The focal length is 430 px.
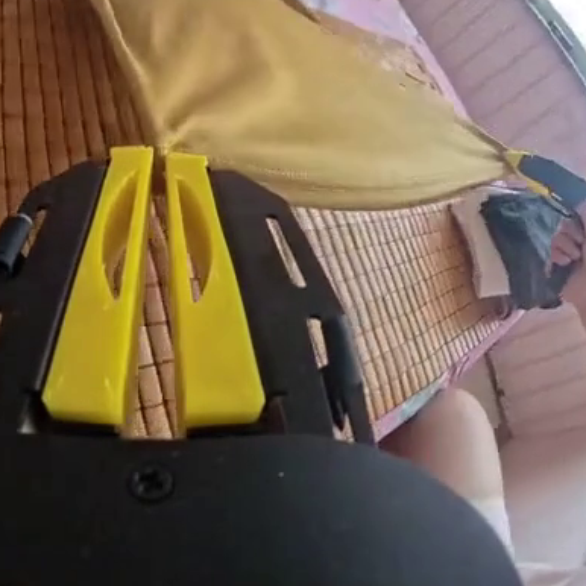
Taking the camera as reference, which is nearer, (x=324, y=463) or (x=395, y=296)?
(x=324, y=463)

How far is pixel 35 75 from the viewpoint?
1.266ft

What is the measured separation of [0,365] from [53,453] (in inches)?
0.82

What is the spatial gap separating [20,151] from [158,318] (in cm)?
22.7

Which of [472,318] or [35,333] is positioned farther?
[472,318]

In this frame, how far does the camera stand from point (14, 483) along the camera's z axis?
0.048 m

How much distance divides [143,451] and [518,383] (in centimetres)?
227.8

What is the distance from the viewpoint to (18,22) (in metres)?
0.381

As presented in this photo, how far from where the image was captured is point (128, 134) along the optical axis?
0.455 metres

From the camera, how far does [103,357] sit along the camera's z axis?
6.9 cm

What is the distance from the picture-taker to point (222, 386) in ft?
0.237

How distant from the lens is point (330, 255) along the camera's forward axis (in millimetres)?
641

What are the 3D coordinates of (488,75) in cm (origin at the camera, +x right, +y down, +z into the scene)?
(93.0, -87.4, 170.2)

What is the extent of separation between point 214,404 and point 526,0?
2131 millimetres

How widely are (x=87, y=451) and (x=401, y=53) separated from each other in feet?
4.456

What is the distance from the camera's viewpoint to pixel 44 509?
0.157 feet

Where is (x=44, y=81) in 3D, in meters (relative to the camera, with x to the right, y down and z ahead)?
(-0.284, -0.236, 0.394)

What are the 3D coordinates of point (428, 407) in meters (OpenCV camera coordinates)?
(0.236, 0.203, 0.750)

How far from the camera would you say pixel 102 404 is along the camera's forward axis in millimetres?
65

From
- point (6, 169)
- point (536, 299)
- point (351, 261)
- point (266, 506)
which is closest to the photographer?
point (266, 506)

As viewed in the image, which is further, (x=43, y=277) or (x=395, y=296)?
(x=395, y=296)

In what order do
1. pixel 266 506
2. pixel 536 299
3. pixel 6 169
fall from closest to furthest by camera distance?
pixel 266 506 → pixel 6 169 → pixel 536 299

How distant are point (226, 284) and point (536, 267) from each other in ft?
3.018
